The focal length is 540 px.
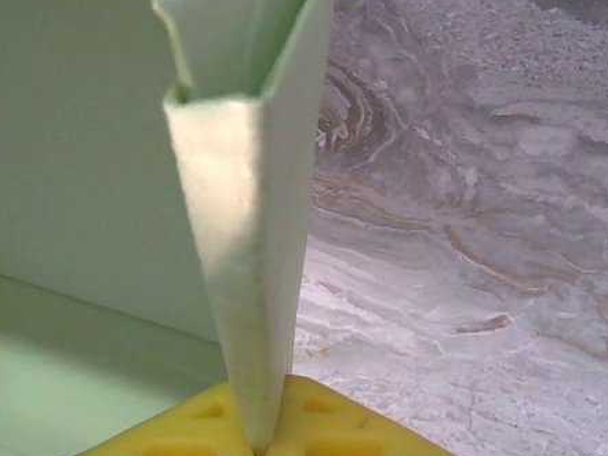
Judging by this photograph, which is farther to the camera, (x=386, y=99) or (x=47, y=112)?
(x=386, y=99)

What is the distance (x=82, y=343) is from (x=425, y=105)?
20.9 centimetres

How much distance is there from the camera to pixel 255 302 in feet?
0.18

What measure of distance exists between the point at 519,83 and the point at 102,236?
0.22 m

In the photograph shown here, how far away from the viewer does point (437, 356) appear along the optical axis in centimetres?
26.8

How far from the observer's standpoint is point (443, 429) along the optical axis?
0.868 feet

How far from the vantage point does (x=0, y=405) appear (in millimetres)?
121

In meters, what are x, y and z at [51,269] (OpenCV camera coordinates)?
(-0.064, 0.011, 0.131)

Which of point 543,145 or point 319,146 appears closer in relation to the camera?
point 543,145

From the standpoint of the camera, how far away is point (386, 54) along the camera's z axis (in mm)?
284

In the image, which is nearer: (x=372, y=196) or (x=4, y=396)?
(x=4, y=396)

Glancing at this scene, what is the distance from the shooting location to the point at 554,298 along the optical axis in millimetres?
259

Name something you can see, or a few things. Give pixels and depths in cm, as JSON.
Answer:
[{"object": "box", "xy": [18, 126], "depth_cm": 10.5}, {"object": "table", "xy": [501, 222], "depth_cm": 26.6}]

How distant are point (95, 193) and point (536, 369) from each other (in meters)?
0.22

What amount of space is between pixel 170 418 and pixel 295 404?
1.9 cm

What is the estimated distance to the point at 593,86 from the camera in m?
0.26

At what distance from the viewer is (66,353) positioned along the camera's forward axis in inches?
5.07

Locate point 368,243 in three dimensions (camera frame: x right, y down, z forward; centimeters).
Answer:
(3.2, 0.7, 27.9)
